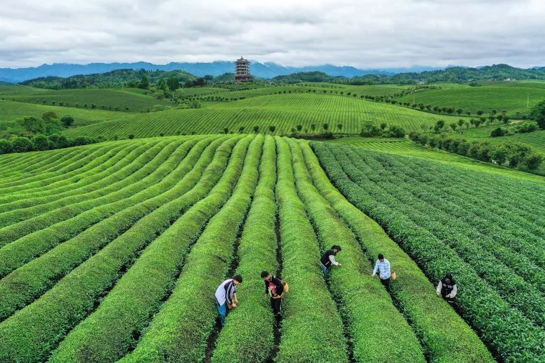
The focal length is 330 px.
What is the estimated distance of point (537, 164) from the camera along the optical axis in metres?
77.5

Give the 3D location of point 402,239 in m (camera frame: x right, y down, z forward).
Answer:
(10.65, 4.75, 27.07)

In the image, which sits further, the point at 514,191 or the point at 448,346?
the point at 514,191

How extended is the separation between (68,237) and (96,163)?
37.2 meters

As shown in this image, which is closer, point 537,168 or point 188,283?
point 188,283

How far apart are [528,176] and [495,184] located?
3686cm

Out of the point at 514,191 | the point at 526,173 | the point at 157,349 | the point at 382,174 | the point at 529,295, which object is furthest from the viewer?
the point at 526,173

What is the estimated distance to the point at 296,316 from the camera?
16943 millimetres

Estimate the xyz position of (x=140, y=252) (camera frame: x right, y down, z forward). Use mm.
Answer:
(-10078, 5465, 24722)

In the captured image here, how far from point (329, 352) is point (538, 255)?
1968cm

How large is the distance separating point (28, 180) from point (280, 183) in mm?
38395

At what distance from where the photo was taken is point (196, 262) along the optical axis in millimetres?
22024

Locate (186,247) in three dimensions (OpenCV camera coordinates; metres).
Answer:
(-6.71, 5.11, 25.27)

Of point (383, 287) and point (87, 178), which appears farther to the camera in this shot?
point (87, 178)

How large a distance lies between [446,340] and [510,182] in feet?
143

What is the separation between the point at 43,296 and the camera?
18012 millimetres

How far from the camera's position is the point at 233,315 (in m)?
17.1

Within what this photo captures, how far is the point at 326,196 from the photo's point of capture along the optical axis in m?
40.3

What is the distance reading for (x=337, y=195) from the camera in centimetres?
3972

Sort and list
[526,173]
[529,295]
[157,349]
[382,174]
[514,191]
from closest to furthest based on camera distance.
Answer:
[157,349] < [529,295] < [514,191] < [382,174] < [526,173]

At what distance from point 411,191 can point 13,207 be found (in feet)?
145

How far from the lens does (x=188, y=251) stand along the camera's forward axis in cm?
2502

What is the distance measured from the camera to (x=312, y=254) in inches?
930
